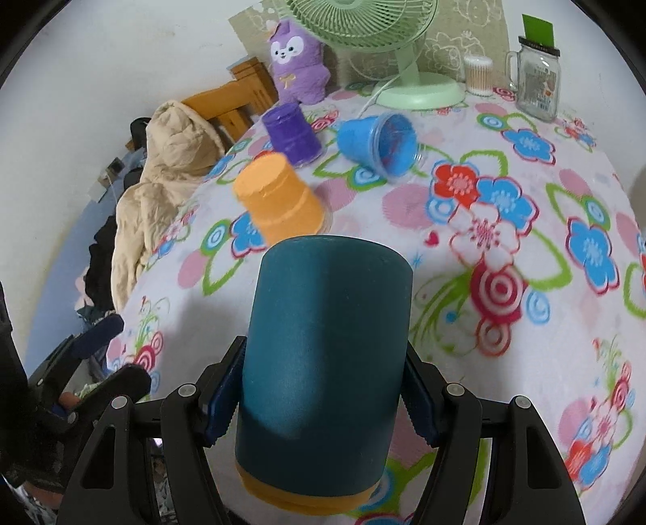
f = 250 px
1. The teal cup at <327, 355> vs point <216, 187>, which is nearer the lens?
the teal cup at <327, 355>
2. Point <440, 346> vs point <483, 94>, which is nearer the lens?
point <440, 346>
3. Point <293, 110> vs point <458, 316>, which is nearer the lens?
point <458, 316>
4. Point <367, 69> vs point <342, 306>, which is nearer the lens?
point <342, 306>
